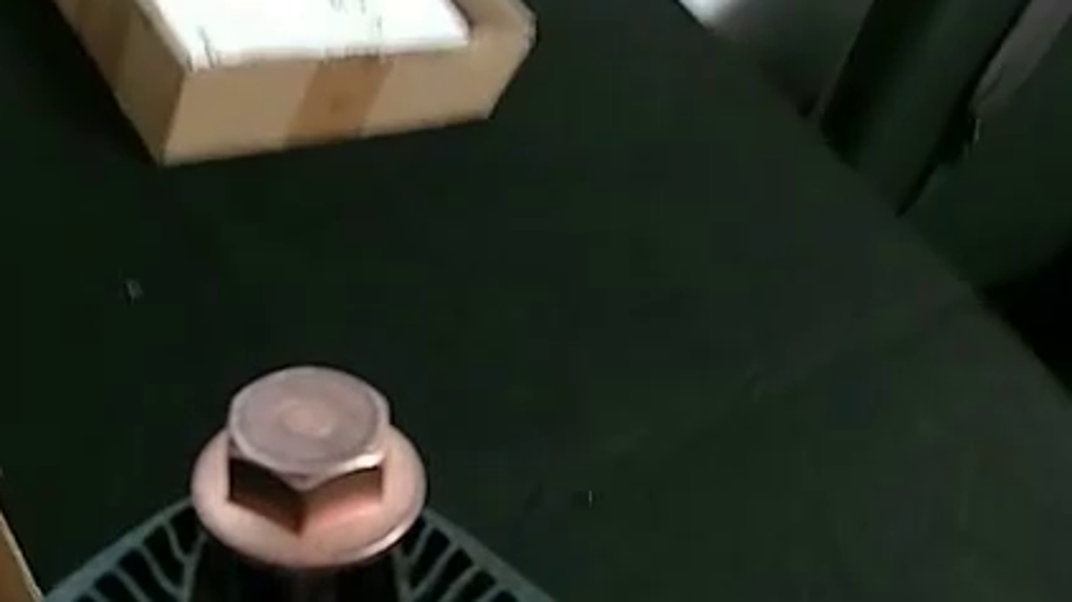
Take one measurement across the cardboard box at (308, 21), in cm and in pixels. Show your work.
Physical size ≈ 19.6 cm
Edge pixels: (66, 19), (531, 23)
Size in pixels = √((531 − 66)² + (23 − 19)²) = 465 px
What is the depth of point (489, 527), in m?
0.389
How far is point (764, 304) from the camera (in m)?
0.531
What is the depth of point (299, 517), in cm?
10.9
